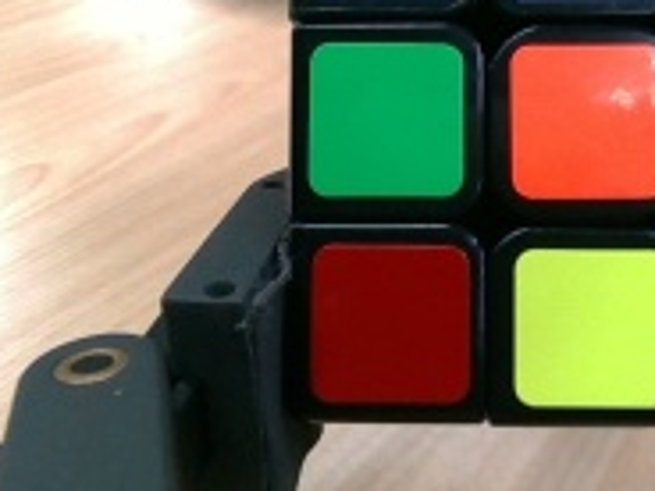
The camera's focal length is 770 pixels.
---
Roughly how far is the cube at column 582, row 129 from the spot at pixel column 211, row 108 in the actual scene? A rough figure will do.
253 mm.
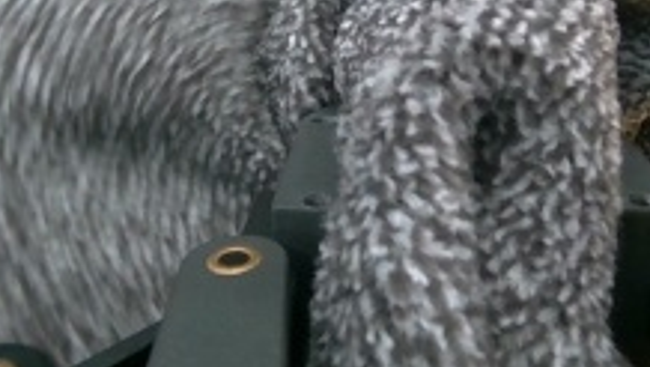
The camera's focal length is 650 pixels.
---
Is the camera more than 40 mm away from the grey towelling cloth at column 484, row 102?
Yes.
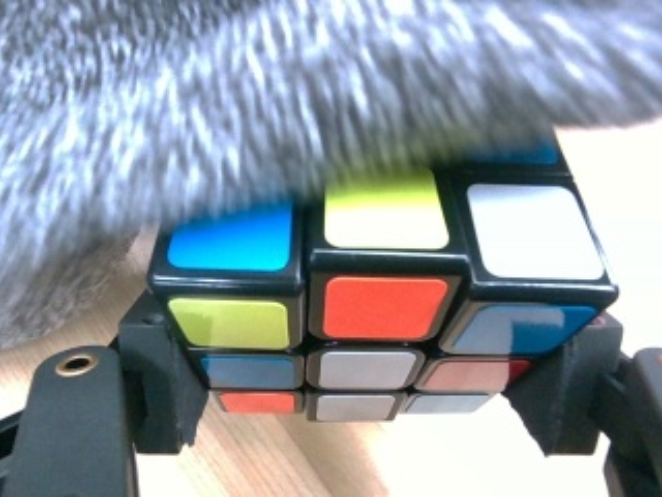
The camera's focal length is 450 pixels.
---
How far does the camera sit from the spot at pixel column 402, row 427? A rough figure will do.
130 mm.
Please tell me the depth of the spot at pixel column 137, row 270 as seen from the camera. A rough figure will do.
147 mm.
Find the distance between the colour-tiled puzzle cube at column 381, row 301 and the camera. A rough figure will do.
66 mm.
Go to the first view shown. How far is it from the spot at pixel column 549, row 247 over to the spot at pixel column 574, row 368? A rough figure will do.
13 mm.
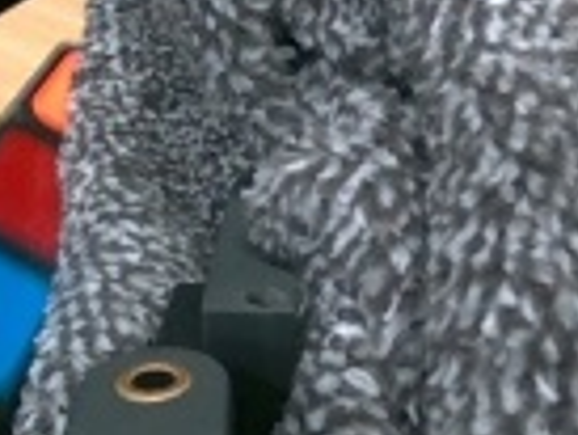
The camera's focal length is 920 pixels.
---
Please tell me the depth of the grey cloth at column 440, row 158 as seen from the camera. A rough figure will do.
77 mm.
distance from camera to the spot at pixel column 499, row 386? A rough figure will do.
67 mm.
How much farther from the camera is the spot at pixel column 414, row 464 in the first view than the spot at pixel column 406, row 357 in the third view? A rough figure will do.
111 mm.
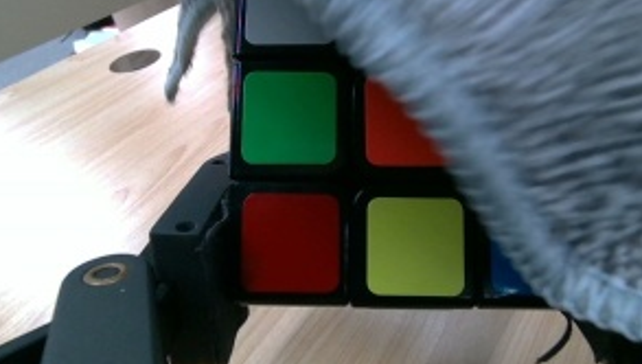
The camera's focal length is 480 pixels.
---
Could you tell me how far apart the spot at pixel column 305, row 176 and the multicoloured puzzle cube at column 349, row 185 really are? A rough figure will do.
8 mm.
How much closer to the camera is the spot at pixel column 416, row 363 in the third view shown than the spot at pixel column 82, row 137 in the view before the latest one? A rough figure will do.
23 mm.
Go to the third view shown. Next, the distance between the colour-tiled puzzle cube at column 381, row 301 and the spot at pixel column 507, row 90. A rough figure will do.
35 mm.
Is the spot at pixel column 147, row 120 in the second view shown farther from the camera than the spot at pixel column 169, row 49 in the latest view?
No.
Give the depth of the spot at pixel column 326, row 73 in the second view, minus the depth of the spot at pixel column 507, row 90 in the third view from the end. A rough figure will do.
35 mm.
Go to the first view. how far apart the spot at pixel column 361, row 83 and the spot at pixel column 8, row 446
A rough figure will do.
47 mm.
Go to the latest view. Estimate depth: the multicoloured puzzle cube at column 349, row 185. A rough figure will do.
89 mm.
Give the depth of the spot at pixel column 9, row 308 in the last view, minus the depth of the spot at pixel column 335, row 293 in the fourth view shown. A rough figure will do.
162 mm.
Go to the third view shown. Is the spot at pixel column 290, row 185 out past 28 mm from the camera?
Yes.
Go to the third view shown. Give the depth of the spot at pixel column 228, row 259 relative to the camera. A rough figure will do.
61 mm.
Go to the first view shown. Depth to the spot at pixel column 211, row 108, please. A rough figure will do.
318 mm.
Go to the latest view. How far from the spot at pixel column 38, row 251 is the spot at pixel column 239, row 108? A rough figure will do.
233 mm.
